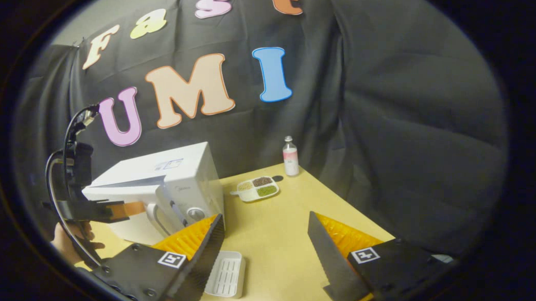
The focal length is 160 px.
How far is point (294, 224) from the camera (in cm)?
42.8
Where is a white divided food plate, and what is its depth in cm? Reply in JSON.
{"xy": [259, 188], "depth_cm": 63.6}
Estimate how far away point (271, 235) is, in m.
0.401
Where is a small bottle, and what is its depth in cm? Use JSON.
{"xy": [291, 160], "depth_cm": 66.9}
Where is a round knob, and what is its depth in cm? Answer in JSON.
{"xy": [194, 212], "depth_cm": 34.4}
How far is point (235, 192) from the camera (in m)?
0.638
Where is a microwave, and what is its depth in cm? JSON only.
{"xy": [167, 179], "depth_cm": 31.8}
